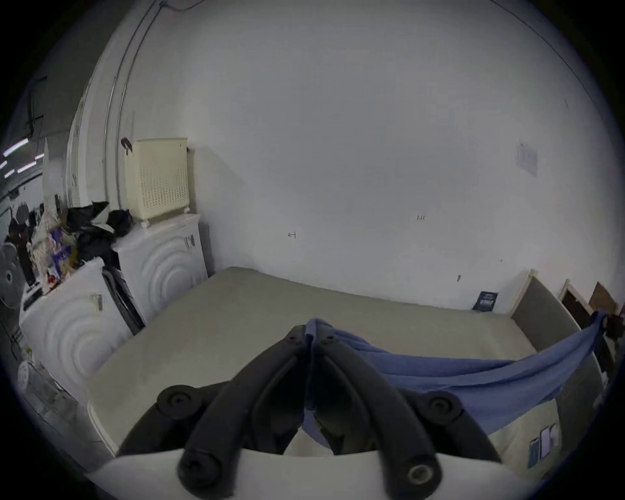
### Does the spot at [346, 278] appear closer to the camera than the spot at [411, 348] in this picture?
no

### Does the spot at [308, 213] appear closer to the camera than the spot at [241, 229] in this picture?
yes

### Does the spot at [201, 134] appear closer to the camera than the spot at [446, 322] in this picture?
no

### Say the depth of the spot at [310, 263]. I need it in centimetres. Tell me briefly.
Around 103.1 centimetres.

